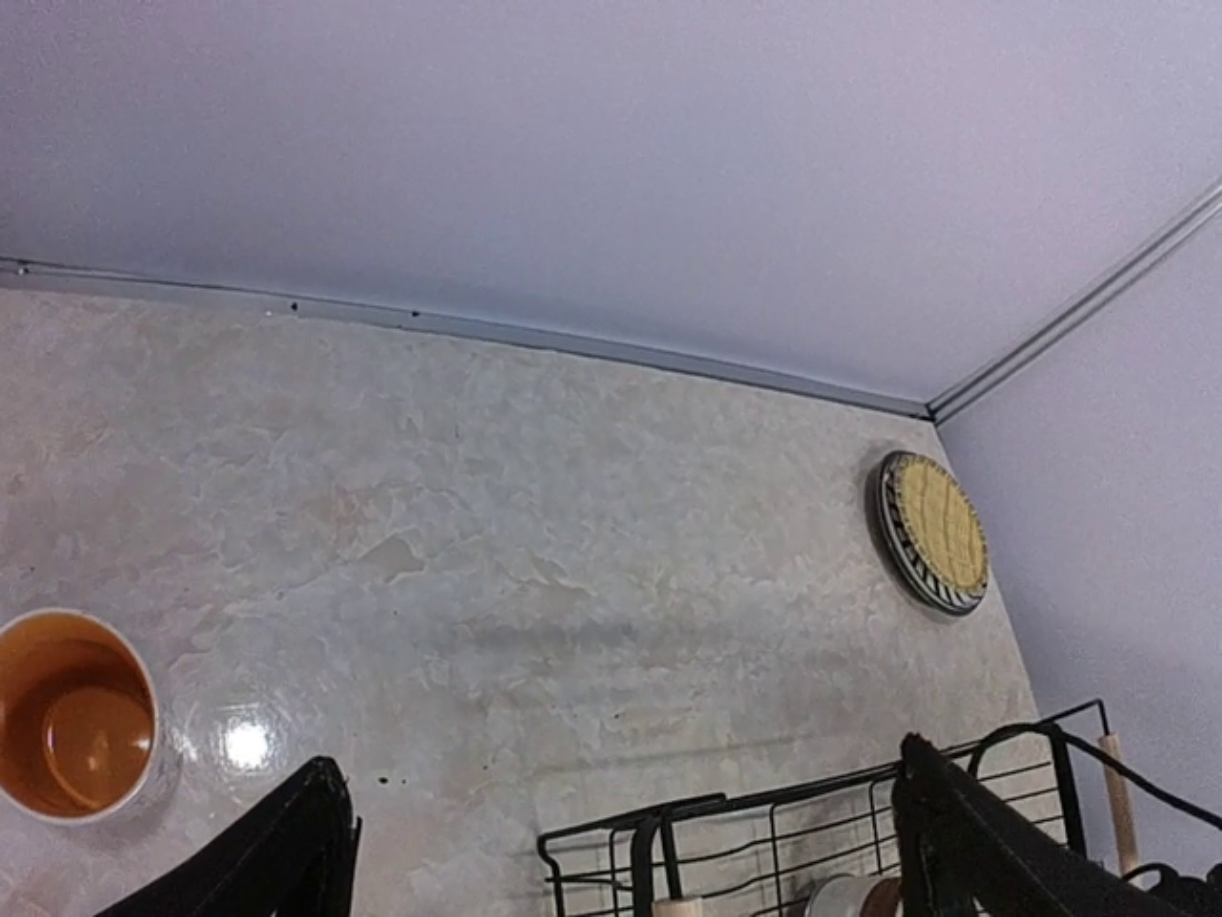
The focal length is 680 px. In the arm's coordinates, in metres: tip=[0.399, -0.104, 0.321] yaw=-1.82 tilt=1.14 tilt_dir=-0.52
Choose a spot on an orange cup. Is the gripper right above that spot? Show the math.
Orange cup: at (86, 755)
Spot straight below the gripper: (341, 833)
Offset right in the image ≈ -0.150 m
Offset up in the image ≈ 0.010 m
Image right, in the arm's axes = (cos(yaw), sin(yaw)) = (cos(-1.82), sin(-1.82)) = (-0.247, -0.969)
Image up, in the arm's axes = (-sin(yaw), cos(yaw)) = (0.969, -0.247)
Move = offset right × image right + offset up × image up = -0.150 × (-0.247, -0.969) + 0.010 × (0.969, -0.247) = (0.047, 0.143) m
New position = tip + move = (0.399, -0.104) + (0.047, 0.143) = (0.446, 0.039) m
Length of the move = √(0.047² + 0.143²) = 0.151 m
Lined up (within 0.02 m)? 0.151 ≥ 0.02, so no
